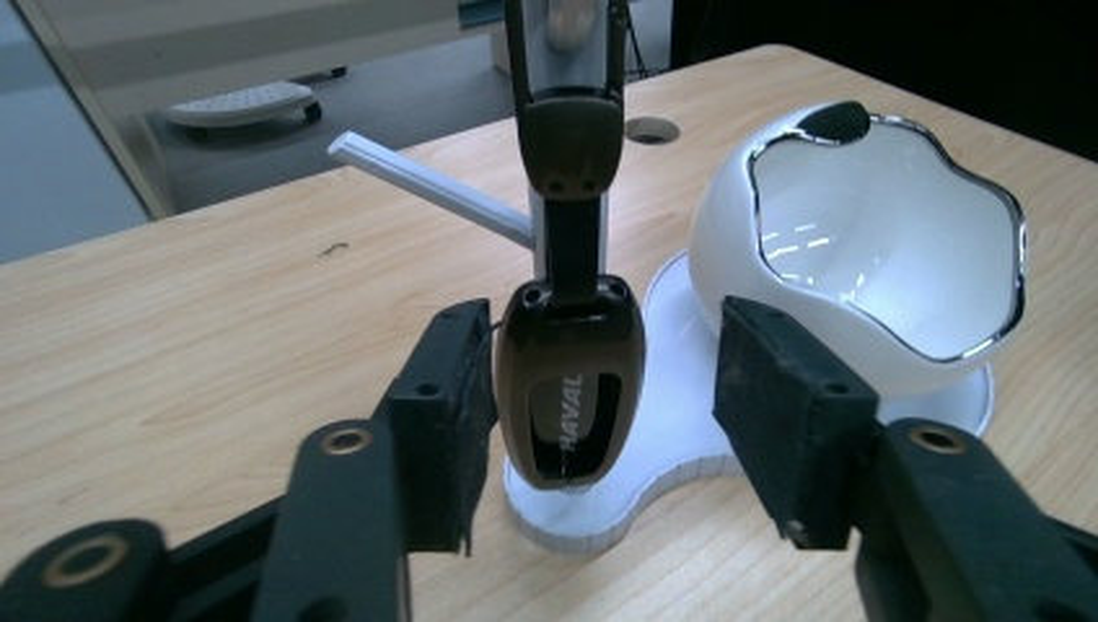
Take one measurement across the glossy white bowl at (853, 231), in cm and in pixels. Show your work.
Actual size ≈ 12.9 cm
Edges: (710, 189), (1021, 304)
Size in the image = sqrt((1021 - 710)^2 + (304 - 189)^2) = 332 px
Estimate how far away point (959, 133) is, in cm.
46.9
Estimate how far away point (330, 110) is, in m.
1.884
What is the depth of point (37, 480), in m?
0.248
